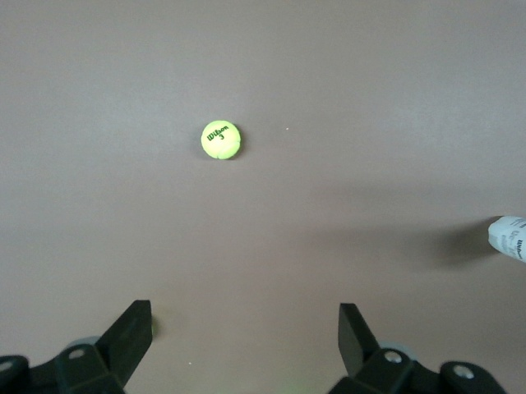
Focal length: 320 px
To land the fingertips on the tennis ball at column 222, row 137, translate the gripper 0.064 m left, 0.136 m up and 0.389 m forward.
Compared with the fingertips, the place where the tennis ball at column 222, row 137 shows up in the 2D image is higher.
